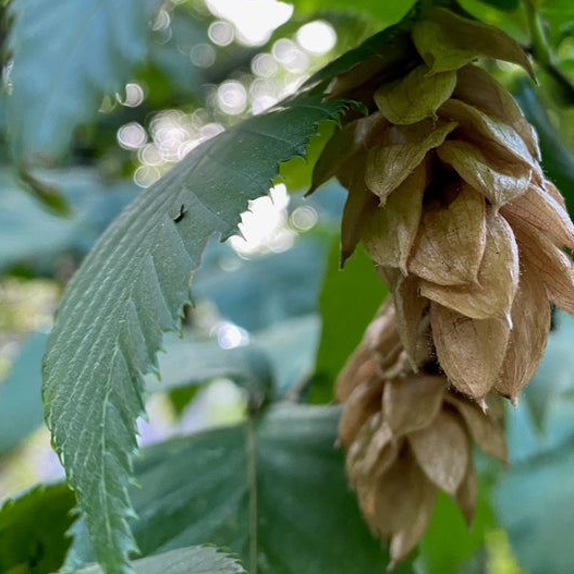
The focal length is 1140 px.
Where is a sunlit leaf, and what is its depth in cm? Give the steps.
Pixel: (149, 309)
Opposite edges: (70, 481), (300, 97)
Size in pixels = √((300 − 70)² + (481 − 97)²) = 448 px
True size ≈ 4.9 cm
Distance from the camera = focal length × true size ÷ size in pixels = 1140 × 4.9 ÷ 448 = 12.5 cm
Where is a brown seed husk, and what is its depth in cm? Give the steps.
Pixel: (452, 210)
Opposite edges: (419, 5), (485, 394)
Size in pixels = √((485 − 419)² + (394 − 5)²) = 395 px
True size ≈ 4.5 cm
Distance from the camera = focal length × true size ÷ size in pixels = 1140 × 4.5 ÷ 395 = 13.0 cm
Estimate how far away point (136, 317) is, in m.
0.122
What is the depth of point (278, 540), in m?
0.163
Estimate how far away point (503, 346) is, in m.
0.125
